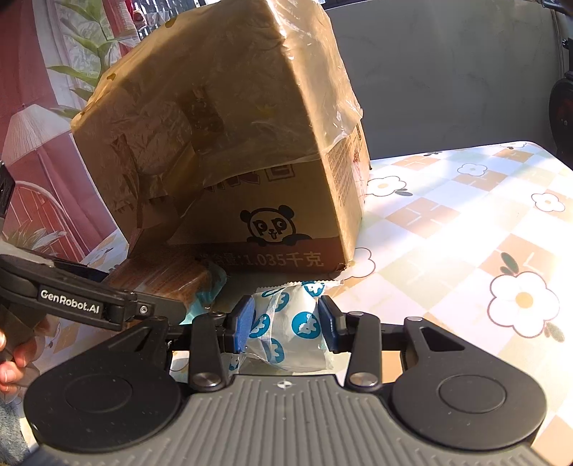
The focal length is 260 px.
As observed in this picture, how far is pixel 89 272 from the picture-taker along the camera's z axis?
192 millimetres

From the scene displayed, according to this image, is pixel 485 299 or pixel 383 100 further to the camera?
pixel 383 100

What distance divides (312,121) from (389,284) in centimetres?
12.2

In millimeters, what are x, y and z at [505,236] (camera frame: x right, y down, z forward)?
(181, 0, 164)

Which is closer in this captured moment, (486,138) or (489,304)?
(489,304)

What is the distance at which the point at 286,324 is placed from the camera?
4.61 inches

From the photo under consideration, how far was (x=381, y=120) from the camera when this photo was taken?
124.6cm

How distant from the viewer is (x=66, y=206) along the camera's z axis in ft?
1.649

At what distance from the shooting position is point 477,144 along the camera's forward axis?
3.763 ft

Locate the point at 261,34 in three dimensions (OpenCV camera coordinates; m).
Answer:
(-0.013, -0.112, 0.117)

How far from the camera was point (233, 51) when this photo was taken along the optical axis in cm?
12.8

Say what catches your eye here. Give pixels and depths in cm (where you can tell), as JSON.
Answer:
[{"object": "brown snack", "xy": [168, 280]}, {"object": "plant", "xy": [82, 73], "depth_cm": 48.7}, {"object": "box", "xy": [233, 143], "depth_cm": 16.9}]

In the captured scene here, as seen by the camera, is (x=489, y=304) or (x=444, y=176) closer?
(x=489, y=304)

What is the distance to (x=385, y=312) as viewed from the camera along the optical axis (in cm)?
16.1

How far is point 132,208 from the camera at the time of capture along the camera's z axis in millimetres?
265

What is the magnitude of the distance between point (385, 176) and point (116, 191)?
0.331 metres

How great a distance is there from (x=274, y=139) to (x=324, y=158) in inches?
1.33

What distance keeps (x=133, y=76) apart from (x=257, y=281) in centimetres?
20.5
